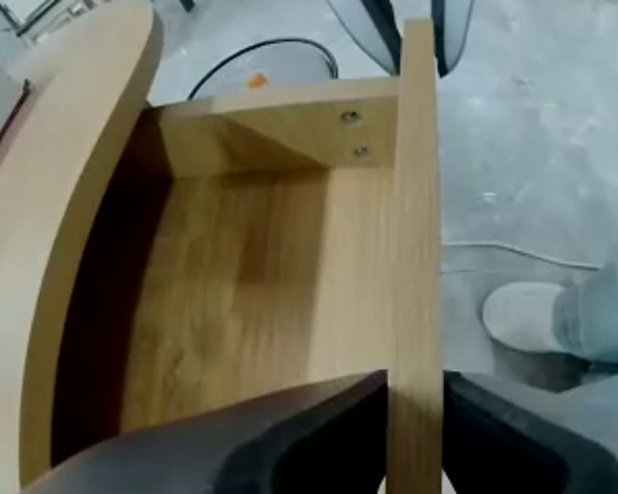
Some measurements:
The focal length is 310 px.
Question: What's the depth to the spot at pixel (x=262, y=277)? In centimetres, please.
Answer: roughly 17.5 cm

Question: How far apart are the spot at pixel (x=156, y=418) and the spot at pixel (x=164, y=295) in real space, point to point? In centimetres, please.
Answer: roughly 7.2 cm

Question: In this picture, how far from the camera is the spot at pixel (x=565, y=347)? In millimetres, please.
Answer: roughly 331 mm

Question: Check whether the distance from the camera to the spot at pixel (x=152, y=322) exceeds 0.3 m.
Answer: no

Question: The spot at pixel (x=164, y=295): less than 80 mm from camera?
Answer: no

